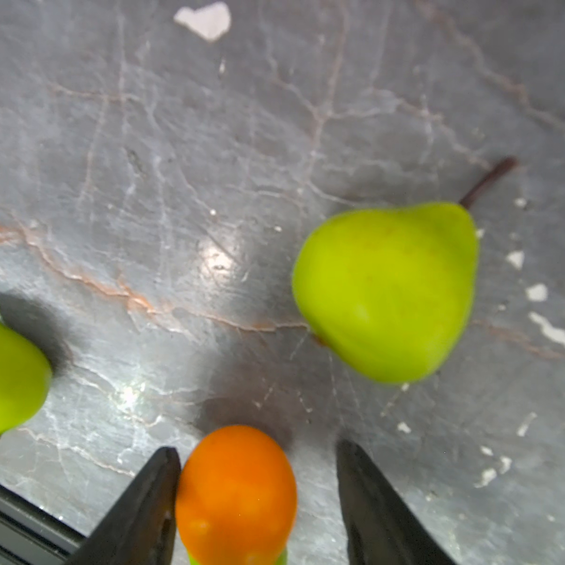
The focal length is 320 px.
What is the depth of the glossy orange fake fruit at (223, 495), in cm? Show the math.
Physical size: about 3.2 cm
Opposite edges: (177, 495), (297, 495)
Apparent size = 297 - 177 = 120 px
Depth = focal length * physical size / apparent size = 320 * 3.2 / 120 = 8.5 cm
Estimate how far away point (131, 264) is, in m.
0.088
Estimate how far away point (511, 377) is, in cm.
7.7
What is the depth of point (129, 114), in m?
0.074
